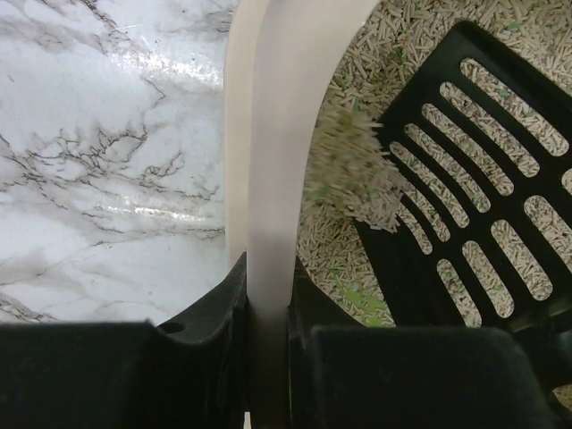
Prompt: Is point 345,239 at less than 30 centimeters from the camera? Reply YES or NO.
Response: YES

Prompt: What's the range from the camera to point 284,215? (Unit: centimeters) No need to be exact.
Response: 9

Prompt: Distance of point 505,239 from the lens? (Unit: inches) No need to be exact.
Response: 9

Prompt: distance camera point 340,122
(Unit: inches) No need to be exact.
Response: 8

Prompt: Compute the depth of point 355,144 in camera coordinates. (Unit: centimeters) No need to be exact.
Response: 20

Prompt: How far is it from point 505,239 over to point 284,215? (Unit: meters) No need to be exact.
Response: 0.20

